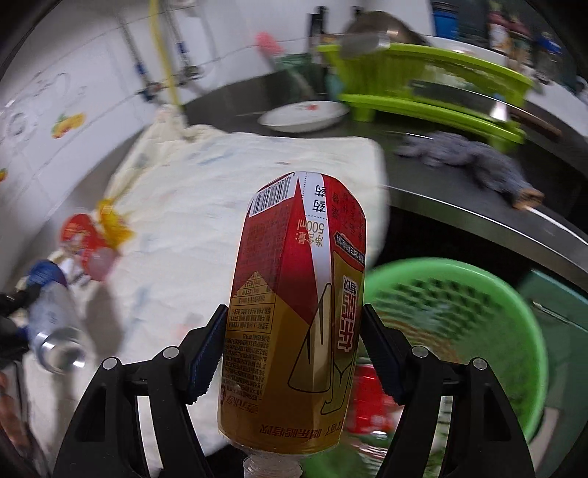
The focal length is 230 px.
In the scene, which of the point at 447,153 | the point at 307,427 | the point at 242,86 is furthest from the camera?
the point at 242,86

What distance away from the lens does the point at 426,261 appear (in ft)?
0.698

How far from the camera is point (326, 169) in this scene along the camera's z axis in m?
0.278

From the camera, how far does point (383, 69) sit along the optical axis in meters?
0.287

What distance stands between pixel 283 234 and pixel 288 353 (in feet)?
0.161

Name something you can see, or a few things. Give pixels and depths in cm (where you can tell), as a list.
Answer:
- green plastic basket (515, 313)
- white plate (301, 116): 46.5 cm
- lime green dish rack (376, 73): 30.3 cm
- steel counter (459, 206): 21.3 cm
- grey rag (470, 154): 22.4 cm
- can (52, 316)

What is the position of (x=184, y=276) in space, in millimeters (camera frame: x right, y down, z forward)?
(-113, 27, 217)

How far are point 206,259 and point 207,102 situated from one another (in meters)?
0.615

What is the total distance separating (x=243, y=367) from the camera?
8.4cm

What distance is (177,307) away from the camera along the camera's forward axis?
0.194m

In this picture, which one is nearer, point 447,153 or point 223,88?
point 447,153

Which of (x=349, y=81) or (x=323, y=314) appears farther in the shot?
(x=349, y=81)

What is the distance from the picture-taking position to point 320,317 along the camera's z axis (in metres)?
0.084

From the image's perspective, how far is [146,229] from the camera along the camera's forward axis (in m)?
0.297

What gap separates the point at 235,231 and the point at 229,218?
27 millimetres

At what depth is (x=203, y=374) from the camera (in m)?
0.075

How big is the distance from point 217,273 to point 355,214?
0.149 m

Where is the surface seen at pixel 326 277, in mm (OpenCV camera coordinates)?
(13, 11, 89)
